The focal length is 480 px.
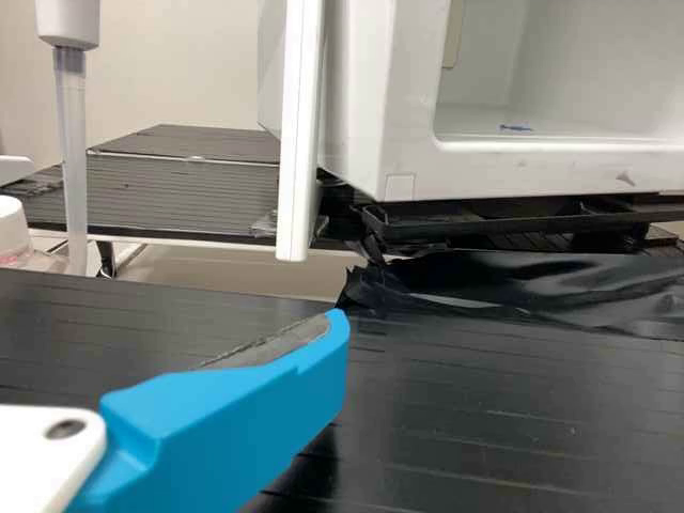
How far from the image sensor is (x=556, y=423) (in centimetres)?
19.8

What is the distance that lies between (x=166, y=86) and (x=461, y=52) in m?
0.716

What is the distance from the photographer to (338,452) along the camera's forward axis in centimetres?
17.7

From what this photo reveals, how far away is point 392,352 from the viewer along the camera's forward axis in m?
0.237

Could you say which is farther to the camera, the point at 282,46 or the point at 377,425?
the point at 282,46

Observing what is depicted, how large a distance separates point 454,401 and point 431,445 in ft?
0.097

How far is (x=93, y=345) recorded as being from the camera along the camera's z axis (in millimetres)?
237

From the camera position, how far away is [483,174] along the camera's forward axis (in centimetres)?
29.8

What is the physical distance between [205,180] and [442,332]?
0.348 meters

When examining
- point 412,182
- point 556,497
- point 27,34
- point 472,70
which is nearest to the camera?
point 556,497

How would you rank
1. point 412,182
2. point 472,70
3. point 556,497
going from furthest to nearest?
point 472,70 → point 412,182 → point 556,497

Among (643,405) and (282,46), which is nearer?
(643,405)

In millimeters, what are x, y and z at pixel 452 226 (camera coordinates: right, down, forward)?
(71, -19, 310)

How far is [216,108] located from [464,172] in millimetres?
874

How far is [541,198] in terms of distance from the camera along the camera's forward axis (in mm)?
342

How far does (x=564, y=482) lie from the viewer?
171 millimetres

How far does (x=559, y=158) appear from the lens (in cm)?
31.3

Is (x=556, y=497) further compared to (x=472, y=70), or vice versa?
(x=472, y=70)

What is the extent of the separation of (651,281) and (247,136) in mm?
587

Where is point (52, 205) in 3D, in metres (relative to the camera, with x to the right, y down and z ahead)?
(-0.240, -0.042, 0.404)

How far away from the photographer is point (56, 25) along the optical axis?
0.877ft

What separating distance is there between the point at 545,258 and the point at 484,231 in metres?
0.063

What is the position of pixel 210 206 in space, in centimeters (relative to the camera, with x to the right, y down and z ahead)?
(-11.8, -4.4, 43.2)
